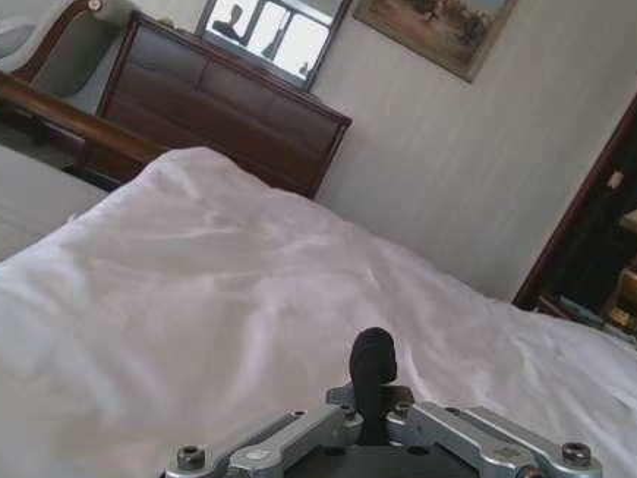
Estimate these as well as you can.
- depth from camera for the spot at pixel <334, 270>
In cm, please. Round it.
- 97 cm
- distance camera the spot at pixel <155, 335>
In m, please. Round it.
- 0.49 m
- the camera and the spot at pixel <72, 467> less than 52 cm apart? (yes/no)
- yes
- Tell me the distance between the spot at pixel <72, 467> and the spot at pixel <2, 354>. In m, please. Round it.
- 0.10 m
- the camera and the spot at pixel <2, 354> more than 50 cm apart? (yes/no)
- no
